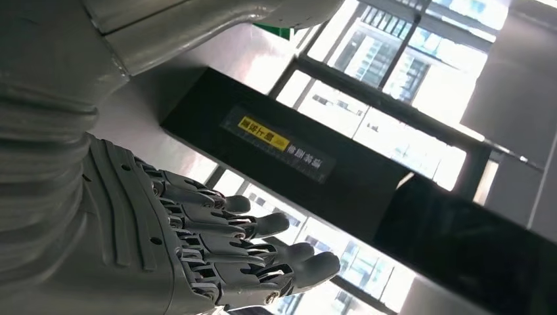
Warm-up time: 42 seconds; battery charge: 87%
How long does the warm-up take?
42 seconds

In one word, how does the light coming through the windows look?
Bright

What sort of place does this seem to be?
It looks like an indoor space with large windows and buildings visible outside.

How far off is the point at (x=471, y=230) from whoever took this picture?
Around 42.4 cm.

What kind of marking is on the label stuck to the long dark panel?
Printed characters, partly on yellow

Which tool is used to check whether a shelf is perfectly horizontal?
A spirit level

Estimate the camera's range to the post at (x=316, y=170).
47.2 cm.

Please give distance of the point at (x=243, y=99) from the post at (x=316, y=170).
Approximately 19.0 cm.

